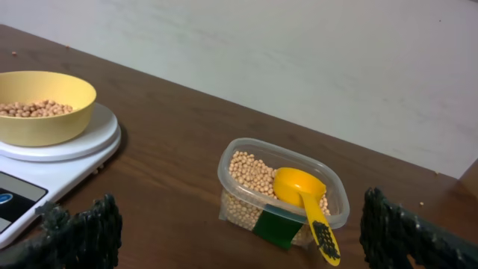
Query: What is the remaining forward travel for the fingers to reach the pale yellow bowl located at column 27, row 86?
Result: 23.4 centimetres.
Query: What is the remaining forward travel for the fingers to reach the yellow scoop located at column 299, row 189?
Result: 16.6 centimetres.
Query: What is the remaining forward travel for the fingers to reach the white scale located at column 42, row 170?
Result: 14.9 centimetres.
Query: Which way, and how far, should the hand shift sideways to be centered on the yellow scoop located at column 299, row 189?
Result: 7.5 centimetres right.
Query: Relative to my gripper, is the white scale located at column 42, row 170 on the left or the right?
Result: Left.
Query: Left/right offset of the pale yellow bowl located at column 27, row 86 with respect to the end effector?
Result: 27.3 centimetres left.
